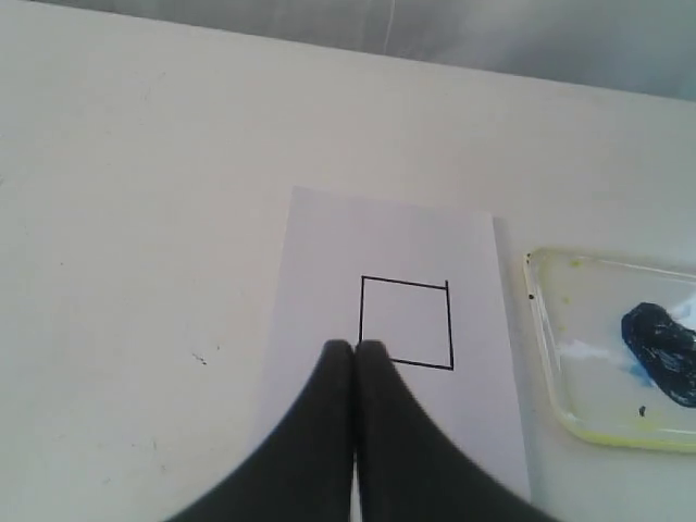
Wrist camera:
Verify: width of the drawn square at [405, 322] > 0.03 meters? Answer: Yep.
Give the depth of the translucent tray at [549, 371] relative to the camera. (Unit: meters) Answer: 0.467 meters.
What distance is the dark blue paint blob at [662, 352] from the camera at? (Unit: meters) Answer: 0.492 meters.
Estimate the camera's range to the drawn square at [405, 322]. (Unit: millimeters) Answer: 474 millimeters.
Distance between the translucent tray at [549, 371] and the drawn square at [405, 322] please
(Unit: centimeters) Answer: 13.1 centimeters.
